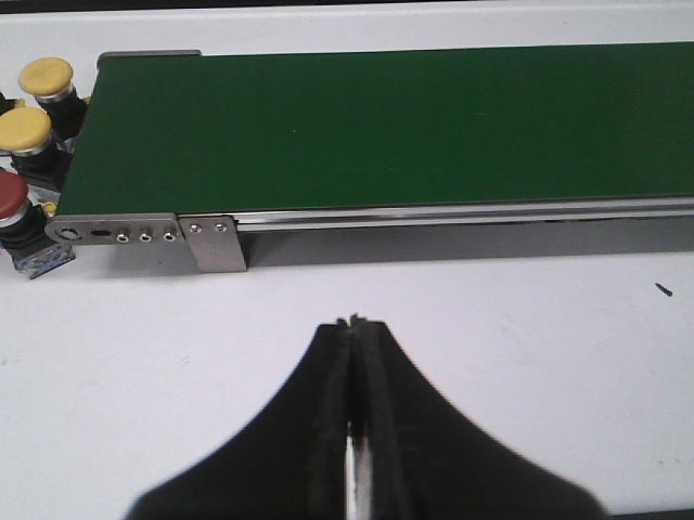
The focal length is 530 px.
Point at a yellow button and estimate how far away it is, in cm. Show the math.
Location: (47, 76)
Edge pixels: (20, 76), (72, 76)
Size in the image = 72 - 20 = 52 px
Physical size ≈ 3.7 cm
Distance = focal length × physical size / size in the image = 530 × 3.7 / 52 = 37.7 cm
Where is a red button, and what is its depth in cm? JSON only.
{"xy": [13, 186], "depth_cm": 33.4}
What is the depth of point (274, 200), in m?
0.337
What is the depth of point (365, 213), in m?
0.339
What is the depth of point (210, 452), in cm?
32.5
